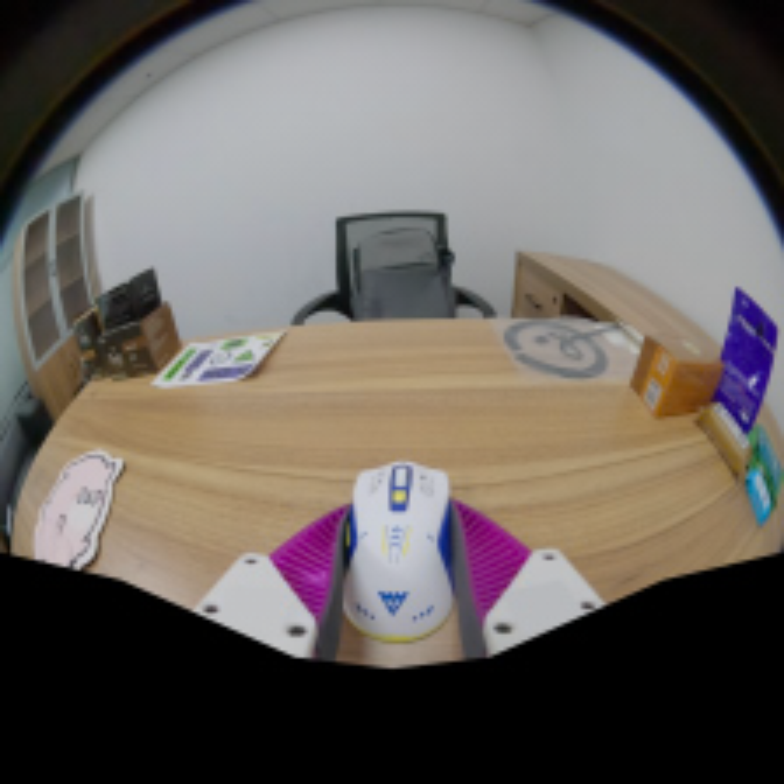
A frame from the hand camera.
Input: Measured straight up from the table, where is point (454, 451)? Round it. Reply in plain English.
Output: Its height is 0.00m.
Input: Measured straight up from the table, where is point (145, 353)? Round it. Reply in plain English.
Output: Its height is 0.04m.
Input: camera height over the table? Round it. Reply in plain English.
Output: The camera is at 0.19m.
